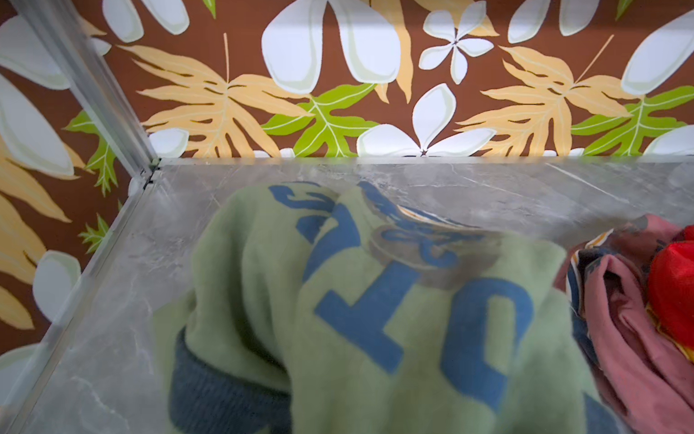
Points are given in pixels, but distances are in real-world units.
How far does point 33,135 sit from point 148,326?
0.817 feet

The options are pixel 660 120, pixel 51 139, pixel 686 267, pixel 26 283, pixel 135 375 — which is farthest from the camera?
pixel 660 120

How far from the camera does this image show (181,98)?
0.468 meters

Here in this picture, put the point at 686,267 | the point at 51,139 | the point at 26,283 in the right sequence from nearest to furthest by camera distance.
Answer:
1. the point at 686,267
2. the point at 26,283
3. the point at 51,139

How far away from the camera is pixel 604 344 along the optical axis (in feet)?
0.809

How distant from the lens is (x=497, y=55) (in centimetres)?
41.4

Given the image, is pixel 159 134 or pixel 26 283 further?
pixel 159 134

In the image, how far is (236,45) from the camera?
16.24 inches

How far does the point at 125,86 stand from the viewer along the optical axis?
0.455m

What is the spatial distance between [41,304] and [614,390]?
0.614m

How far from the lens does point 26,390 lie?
34.1 centimetres

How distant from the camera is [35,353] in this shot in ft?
1.196

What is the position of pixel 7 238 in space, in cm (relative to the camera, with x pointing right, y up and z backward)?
(-36.0, -2.1, -33.9)

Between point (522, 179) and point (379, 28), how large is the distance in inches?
11.71

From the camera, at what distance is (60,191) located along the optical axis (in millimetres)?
401

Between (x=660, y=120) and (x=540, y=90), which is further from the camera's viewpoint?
(x=660, y=120)

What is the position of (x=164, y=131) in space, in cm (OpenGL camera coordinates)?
(-29.5, 12.8, -51.0)

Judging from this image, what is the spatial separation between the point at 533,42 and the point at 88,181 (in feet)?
2.082

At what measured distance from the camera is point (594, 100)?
17.94 inches

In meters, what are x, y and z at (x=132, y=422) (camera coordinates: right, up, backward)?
(-0.194, -0.175, -0.282)

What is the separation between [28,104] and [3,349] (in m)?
0.252

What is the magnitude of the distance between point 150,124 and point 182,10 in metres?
0.189

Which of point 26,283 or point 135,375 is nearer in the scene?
point 135,375
